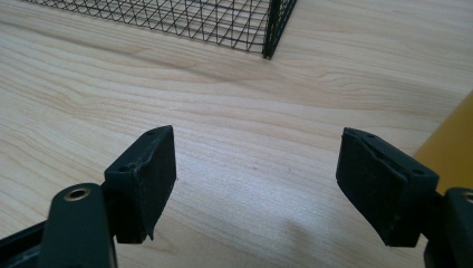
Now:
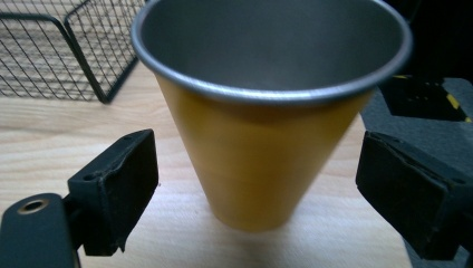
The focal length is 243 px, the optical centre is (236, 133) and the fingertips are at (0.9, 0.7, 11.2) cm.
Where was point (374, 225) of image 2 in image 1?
out of view
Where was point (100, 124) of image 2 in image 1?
[266, 79]
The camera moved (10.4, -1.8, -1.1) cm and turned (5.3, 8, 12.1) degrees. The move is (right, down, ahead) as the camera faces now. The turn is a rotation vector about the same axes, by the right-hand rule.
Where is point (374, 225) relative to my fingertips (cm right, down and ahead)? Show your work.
Same point in image 1: out of view, so can't triangulate
Estimated depth: about 14.4 cm
Right of the camera = (x - centre x) * depth / focal length = (374 - 236) * 14.4 / 243 = 8.2 cm
Down from the camera = (y - centre y) * depth / focal length = (225 - 133) * 14.4 / 243 = 5.5 cm
Offset = (right, down, depth) - fingertips = (8.2, 5.5, 14.4) - (0.9, 0.7, 11.2) = (7.3, 4.8, 3.2) cm
Would the fingertips close on that exact spot? no
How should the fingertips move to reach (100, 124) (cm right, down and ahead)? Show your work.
Same point in image 1: (266, 79)
Lens distortion: small
Corrected for the turn = (266, 79) rotated by (-5.3, -8, -12.1) degrees = (223, 101)
Disparity in x = 223 - 100 = 123 px
Pixels from centre = 223 - 236 = -13 px
Depth = (focal length * move right - pixels from centre * move ahead) / disparity = (243 * 10.4 - (-13) * (-1.1)) / 123 = (2527.2 - 14.3) / 123 = 2512.9 / 123 = 20.4 cm
Right of the camera = (x - centre x) * depth / focal length = (100 - 236) * 20.4 / 243 = -11.4 cm
Down from the camera = (y - centre y) * depth / focal length = (124 - 133) * 20.4 / 243 = -0.8 cm
Offset = (right, down, depth) - fingertips = (-11.4, -0.8, 20.4) - (0.9, 0.7, 11.2) = (-12.3, -1.5, 9.2) cm
Would the fingertips close on that exact spot? no
